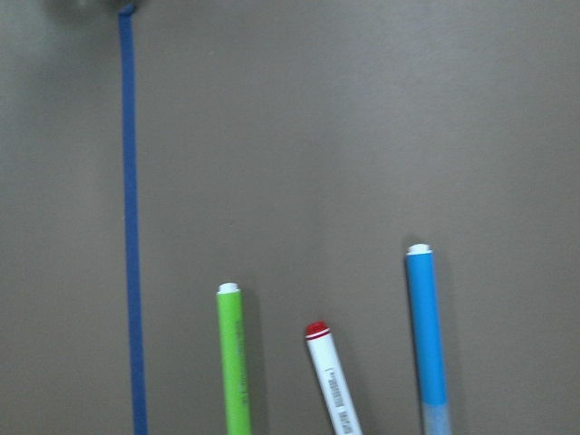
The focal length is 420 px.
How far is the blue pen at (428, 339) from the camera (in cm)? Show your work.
Physical size ≈ 1.7 cm
Endpoints: (413, 341), (441, 338)
Size in pixels = √((441 - 413)² + (341 - 338)²) = 28 px
Distance = focal length · physical size / size in pixels = 420 · 1.7 / 28 = 25.5 cm
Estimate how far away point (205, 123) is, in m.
0.304
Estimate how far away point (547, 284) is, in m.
0.266
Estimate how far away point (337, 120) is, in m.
0.293
